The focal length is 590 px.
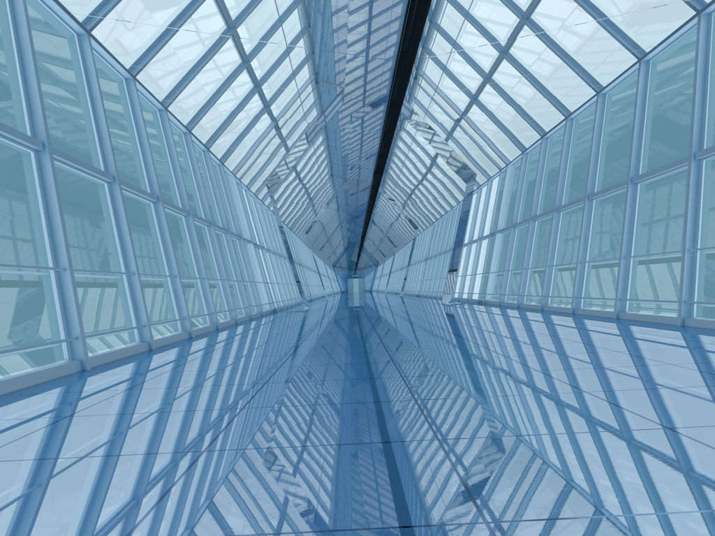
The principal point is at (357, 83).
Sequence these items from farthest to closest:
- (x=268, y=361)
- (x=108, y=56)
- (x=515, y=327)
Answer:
(x=108, y=56) > (x=515, y=327) > (x=268, y=361)

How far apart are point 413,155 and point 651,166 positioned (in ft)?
78.6

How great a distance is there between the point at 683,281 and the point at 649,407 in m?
5.69

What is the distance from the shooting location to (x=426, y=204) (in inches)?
1039

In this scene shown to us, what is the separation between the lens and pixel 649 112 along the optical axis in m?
35.6

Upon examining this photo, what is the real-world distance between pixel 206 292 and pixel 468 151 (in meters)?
7.79

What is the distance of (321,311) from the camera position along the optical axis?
1821 centimetres

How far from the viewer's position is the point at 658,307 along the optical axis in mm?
28850

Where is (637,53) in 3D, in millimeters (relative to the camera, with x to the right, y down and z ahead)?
(5022, -546, 10591)

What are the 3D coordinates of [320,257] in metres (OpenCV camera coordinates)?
(-3.51, 16.67, 56.62)

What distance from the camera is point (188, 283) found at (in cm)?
2361

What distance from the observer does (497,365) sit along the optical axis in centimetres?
477

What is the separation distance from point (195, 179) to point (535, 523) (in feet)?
44.0

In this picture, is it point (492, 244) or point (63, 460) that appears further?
point (492, 244)

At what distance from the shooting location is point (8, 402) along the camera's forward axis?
4007mm

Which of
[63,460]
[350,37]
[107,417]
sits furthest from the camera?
[350,37]

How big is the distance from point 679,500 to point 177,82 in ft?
32.8

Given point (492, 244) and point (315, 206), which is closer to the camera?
point (315, 206)

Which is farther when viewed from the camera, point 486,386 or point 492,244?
point 492,244

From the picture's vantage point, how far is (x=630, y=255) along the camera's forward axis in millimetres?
9872

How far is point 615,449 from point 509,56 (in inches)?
278

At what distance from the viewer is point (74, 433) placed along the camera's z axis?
298 cm

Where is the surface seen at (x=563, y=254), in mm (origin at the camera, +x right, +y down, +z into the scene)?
(10212, 8473, 29360)
